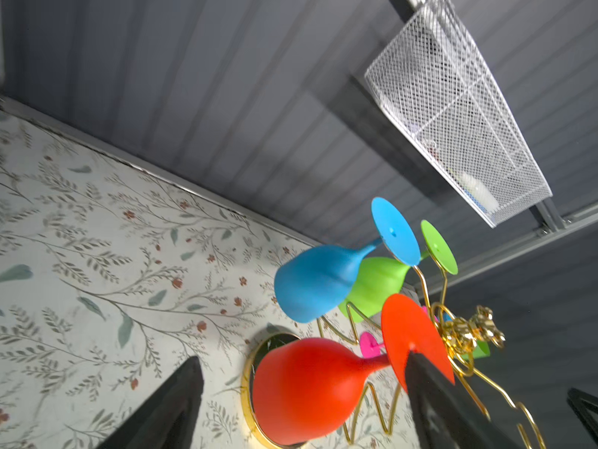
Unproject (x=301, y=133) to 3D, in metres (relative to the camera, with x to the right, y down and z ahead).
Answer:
(0.005, -0.161, 0.474)

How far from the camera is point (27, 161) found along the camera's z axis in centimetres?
35.6

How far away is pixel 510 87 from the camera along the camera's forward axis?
0.426 m

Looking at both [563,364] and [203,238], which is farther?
[563,364]

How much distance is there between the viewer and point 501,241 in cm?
78.7

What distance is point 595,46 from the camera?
15.00 inches

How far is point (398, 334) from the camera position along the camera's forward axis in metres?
0.165

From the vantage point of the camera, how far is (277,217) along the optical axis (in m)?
0.650

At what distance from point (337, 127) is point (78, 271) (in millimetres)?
444

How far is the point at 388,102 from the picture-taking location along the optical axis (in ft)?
1.008

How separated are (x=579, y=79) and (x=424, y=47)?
357 mm

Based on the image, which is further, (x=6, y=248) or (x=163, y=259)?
(x=163, y=259)

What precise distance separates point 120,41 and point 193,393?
44.9 centimetres

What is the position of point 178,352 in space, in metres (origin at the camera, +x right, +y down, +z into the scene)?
(-0.168, 0.167, 0.355)

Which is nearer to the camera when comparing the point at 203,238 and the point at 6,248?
the point at 6,248

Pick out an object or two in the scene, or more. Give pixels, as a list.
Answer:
- red wine glass [306,388]

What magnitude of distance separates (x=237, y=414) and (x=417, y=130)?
44.5cm

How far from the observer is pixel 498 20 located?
35.3 cm
